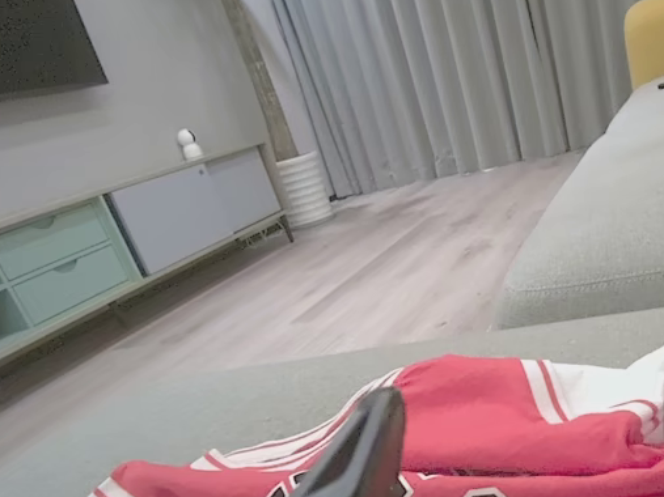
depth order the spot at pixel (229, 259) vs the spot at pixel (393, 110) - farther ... The spot at pixel (393, 110).
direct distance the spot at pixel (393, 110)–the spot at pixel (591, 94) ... 1.24 metres.
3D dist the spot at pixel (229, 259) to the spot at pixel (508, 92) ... 1.86 metres.
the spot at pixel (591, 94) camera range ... 3.65 metres.
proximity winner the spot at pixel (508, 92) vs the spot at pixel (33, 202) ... The spot at pixel (33, 202).
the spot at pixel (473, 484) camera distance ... 0.24 metres.
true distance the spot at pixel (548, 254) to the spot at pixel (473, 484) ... 0.53 metres.
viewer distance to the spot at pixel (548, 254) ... 0.73 metres.
